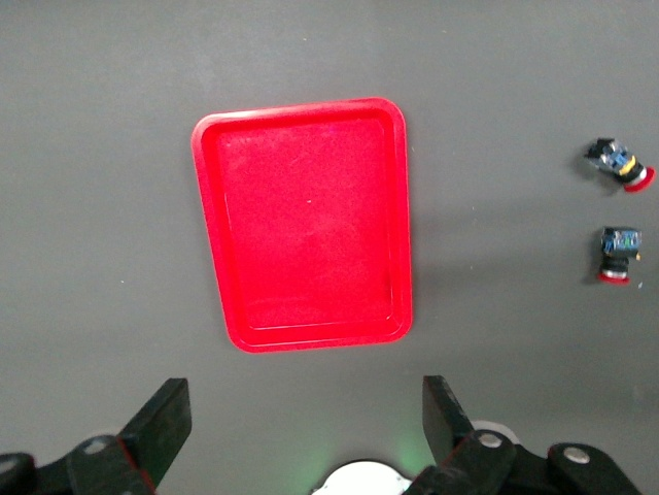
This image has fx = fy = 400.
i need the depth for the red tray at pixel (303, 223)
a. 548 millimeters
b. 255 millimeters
a.
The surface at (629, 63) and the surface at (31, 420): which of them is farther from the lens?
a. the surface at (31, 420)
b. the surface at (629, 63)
a.
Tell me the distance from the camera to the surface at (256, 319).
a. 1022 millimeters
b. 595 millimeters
b.
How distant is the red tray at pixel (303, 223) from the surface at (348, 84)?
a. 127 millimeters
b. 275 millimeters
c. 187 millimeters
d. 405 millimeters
c.
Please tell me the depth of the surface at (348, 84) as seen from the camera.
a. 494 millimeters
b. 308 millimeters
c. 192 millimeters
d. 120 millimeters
a.
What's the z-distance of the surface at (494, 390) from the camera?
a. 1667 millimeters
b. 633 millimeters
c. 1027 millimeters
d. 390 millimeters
b.
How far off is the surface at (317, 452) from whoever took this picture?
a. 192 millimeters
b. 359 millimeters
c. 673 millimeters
c.
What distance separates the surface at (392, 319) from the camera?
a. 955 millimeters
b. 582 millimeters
b.
